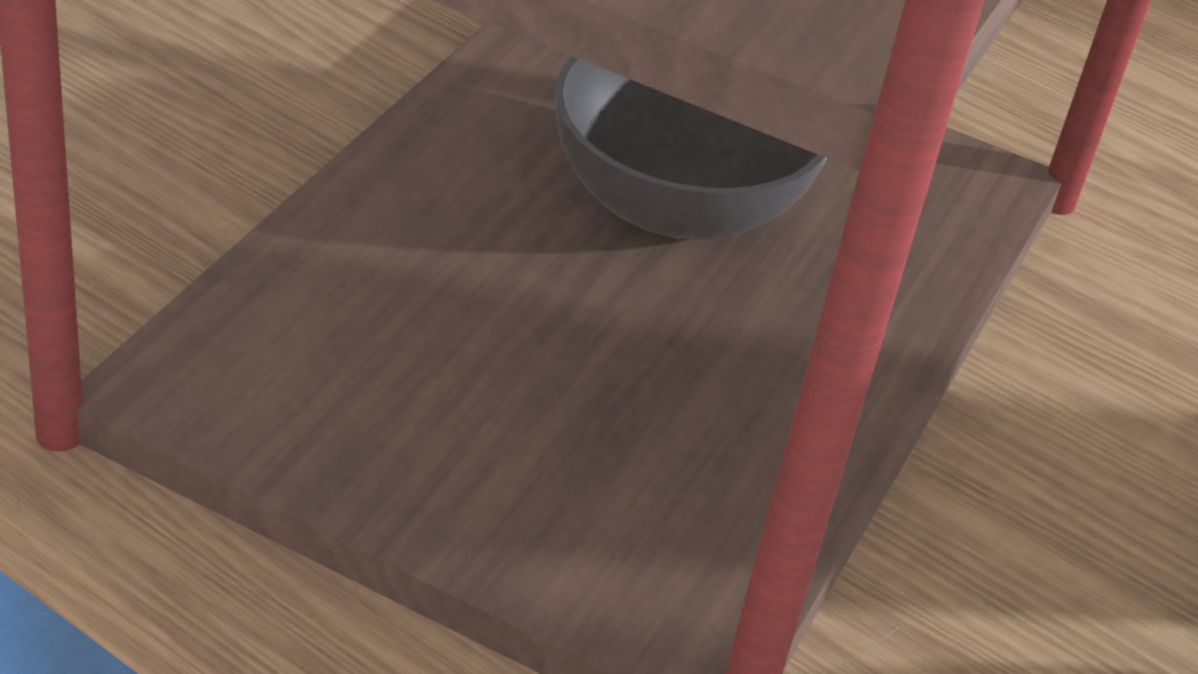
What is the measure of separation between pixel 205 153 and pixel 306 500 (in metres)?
0.207

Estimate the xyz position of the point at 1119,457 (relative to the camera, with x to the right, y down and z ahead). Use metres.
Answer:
(0.190, 0.044, 0.719)

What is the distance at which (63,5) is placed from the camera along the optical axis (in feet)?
2.781

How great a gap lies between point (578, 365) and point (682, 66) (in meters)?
0.252

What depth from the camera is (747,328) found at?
0.722 metres

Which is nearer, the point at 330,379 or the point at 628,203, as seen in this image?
the point at 330,379

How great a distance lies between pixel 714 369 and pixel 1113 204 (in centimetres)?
23.1

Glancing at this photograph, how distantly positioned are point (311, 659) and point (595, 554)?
9.5 cm

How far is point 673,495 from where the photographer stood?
0.654 metres

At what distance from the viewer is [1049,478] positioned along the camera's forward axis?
2.316ft

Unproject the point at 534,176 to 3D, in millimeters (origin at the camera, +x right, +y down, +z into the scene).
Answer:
(-25, -63, 774)

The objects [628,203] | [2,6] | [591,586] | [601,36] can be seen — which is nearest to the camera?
[601,36]

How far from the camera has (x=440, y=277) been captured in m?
0.721

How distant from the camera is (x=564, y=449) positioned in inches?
26.13

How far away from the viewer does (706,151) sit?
0.792 m

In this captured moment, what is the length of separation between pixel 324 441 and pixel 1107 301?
0.327m

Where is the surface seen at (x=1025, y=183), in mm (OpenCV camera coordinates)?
(176, -63, 812)

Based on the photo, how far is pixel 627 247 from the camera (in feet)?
2.454

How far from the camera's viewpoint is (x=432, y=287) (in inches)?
28.21

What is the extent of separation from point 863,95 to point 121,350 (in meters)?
0.324

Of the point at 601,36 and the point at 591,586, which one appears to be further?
the point at 591,586

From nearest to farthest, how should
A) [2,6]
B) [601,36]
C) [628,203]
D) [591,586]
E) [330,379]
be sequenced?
[601,36]
[2,6]
[591,586]
[330,379]
[628,203]
